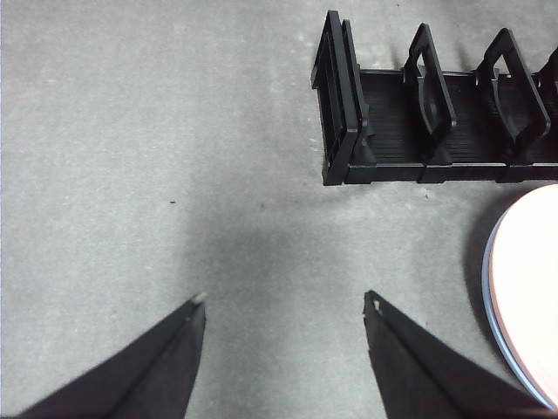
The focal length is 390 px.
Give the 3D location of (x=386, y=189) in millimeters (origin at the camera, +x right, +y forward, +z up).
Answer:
(90, 351, 18)

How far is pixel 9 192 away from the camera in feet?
1.025

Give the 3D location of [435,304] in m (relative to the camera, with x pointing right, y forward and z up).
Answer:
(0.118, 0.314, -0.075)

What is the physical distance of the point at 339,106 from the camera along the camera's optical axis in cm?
30.1

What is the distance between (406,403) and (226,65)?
1.192 ft

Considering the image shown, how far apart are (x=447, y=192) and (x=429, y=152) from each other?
4.6 centimetres

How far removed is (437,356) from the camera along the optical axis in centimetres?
8.3

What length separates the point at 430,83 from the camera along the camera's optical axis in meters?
0.320

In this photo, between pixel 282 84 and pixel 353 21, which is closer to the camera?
pixel 282 84

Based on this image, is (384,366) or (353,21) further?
(353,21)

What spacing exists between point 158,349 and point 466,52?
459 millimetres

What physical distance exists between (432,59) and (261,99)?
0.153 meters

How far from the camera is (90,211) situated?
0.313 metres

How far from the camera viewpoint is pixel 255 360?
0.282m

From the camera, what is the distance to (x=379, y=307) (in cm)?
10.7

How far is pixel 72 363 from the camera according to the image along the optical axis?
268 millimetres

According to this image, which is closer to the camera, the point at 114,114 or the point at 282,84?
the point at 114,114

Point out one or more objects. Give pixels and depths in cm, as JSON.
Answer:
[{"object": "black rack", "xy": [418, 131], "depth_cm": 36.9}]
